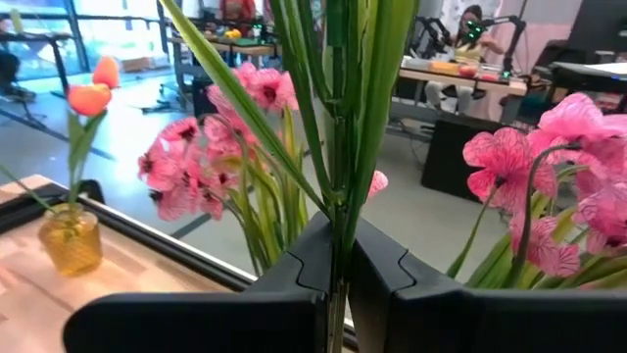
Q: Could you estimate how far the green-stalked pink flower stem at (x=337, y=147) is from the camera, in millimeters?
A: 83 mm
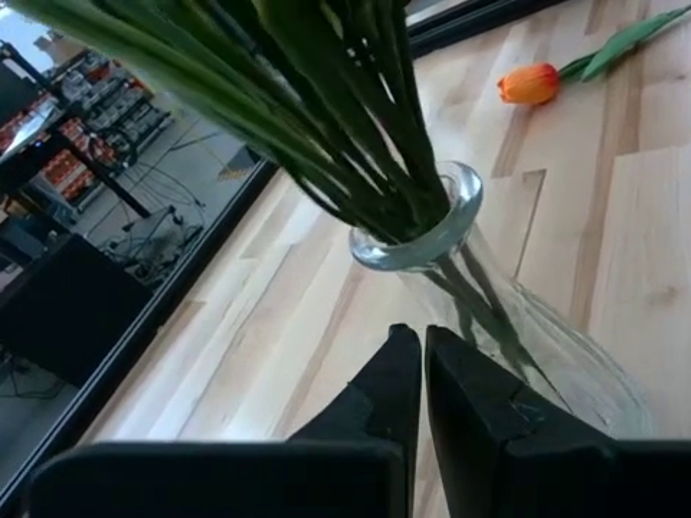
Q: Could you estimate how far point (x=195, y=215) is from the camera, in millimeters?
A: 3307 mm
